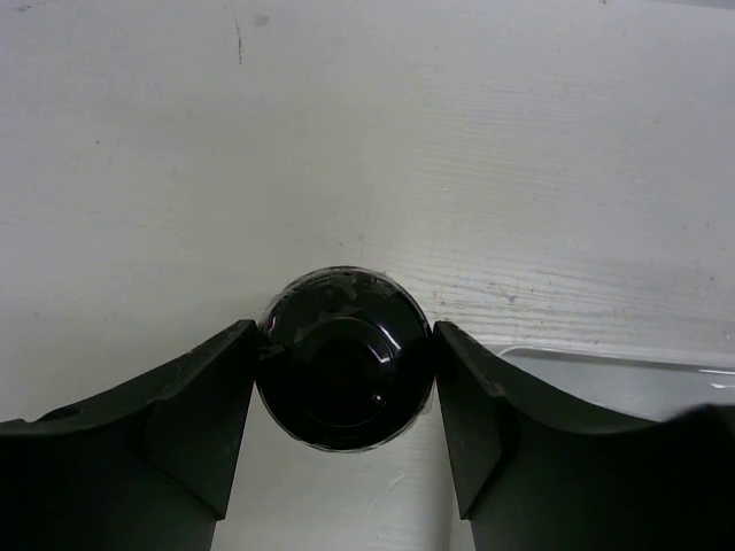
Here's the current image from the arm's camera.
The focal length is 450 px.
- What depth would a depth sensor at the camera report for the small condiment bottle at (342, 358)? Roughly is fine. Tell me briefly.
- Looks like 127 millimetres.
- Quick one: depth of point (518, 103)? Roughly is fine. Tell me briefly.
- 268 millimetres from the camera.
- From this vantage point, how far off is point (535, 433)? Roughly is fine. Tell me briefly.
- 64 millimetres from the camera.
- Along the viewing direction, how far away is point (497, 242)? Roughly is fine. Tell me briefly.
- Estimated at 256 millimetres.
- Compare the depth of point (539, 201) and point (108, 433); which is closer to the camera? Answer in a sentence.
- The nearer one is point (108, 433).
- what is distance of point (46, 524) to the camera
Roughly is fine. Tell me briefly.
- 56 millimetres, roughly.
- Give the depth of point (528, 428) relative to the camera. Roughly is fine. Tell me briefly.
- Close to 67 millimetres.
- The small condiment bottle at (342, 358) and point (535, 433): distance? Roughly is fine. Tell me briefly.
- Somewhere around 70 millimetres.
